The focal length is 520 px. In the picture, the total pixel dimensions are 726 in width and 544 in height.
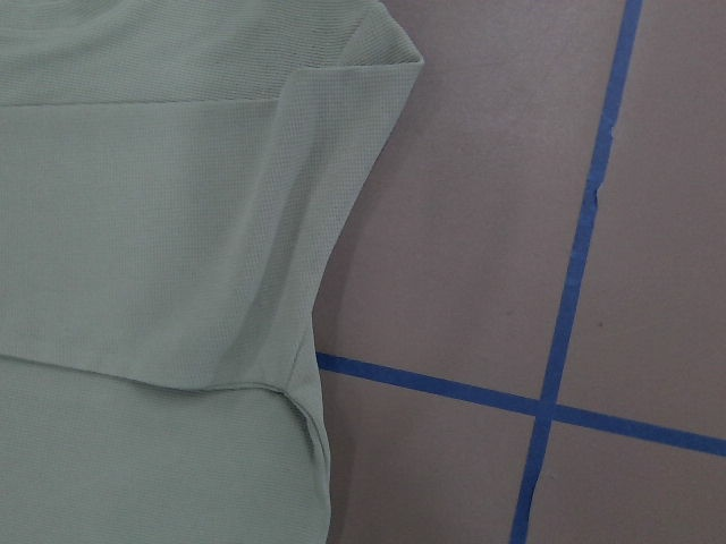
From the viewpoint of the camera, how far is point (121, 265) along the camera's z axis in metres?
0.319

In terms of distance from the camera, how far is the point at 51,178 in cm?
32.1

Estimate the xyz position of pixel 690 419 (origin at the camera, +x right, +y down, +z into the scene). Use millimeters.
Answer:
(194, 89, 311)

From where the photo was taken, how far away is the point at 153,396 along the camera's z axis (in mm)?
317

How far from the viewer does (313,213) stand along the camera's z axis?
1.029ft

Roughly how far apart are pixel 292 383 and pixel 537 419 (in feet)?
0.483

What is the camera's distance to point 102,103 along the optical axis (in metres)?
0.322

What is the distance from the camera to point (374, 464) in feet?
1.033

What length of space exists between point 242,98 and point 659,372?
303mm

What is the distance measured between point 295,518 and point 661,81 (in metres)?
0.345

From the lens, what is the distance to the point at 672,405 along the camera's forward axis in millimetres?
312

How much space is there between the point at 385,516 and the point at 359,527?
17 mm

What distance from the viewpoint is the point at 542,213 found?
31.8 centimetres

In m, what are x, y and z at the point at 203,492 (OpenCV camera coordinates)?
(-0.097, 0.134, 0.316)

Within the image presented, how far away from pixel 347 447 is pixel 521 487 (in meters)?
0.106

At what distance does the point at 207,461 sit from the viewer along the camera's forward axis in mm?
315

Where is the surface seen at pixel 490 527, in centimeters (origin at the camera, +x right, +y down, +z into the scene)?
(7.5, 15.3, 31.2)

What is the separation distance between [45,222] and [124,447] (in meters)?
0.145
